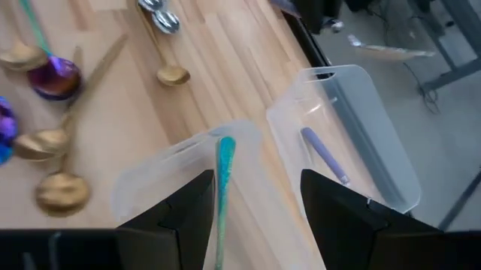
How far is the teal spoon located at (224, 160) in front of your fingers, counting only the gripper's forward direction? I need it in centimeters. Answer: Estimated 12.6 cm.
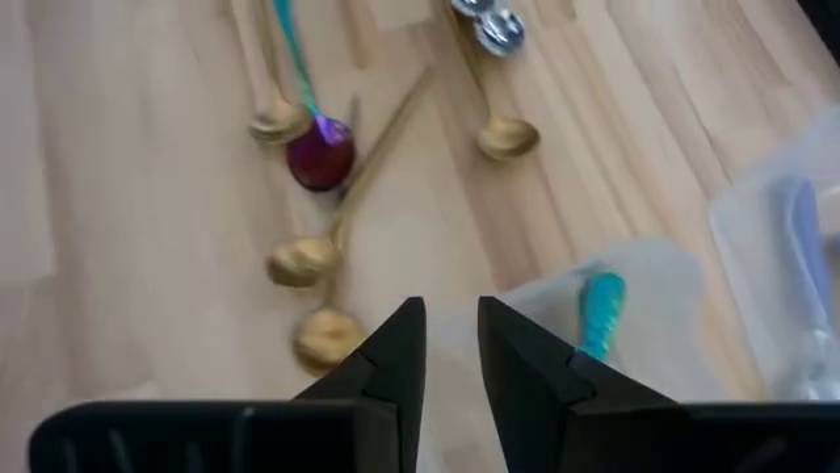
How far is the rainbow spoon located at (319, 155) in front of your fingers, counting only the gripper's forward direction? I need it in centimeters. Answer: Estimated 15.5 cm.
